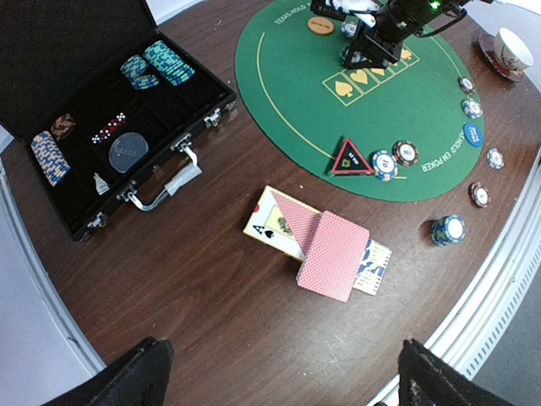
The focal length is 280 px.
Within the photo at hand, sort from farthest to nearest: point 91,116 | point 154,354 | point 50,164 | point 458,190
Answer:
1. point 458,190
2. point 91,116
3. point 50,164
4. point 154,354

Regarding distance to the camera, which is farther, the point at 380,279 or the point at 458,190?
the point at 458,190

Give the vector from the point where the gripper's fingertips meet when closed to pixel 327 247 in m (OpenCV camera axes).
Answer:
(0.057, -0.011, 0.234)

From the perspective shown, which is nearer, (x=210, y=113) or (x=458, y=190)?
(x=210, y=113)

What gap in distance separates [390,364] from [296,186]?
281 mm

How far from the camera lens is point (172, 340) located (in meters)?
0.319

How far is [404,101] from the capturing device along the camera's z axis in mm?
425

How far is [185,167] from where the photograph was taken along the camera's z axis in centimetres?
35.5

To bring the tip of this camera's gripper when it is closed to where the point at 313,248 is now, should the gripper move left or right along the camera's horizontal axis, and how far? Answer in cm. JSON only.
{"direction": "right", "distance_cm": 4.0}

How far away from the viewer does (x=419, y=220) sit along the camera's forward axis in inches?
15.07

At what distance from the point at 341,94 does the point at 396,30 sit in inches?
5.44

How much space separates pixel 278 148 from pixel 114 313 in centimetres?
31.7

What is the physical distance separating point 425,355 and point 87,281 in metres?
0.398

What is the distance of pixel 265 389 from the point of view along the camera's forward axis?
0.315 meters

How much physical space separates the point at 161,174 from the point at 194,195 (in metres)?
0.059

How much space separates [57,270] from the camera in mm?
320

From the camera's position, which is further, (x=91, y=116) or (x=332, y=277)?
(x=91, y=116)

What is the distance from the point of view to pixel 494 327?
13.86 inches

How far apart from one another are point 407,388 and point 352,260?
248mm

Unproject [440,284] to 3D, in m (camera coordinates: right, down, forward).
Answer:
(0.241, 0.108, 0.364)

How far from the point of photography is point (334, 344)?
33.5 cm

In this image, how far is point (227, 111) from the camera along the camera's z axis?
387 millimetres

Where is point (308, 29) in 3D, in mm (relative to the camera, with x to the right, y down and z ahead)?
(57, -332, 444)

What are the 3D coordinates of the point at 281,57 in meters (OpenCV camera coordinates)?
(0.007, -0.252, 0.422)

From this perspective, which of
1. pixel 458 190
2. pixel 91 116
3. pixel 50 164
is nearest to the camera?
pixel 50 164

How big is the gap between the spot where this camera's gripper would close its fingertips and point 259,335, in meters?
0.259

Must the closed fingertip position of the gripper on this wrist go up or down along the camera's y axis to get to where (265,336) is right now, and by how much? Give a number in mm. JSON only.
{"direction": "down", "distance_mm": 102}
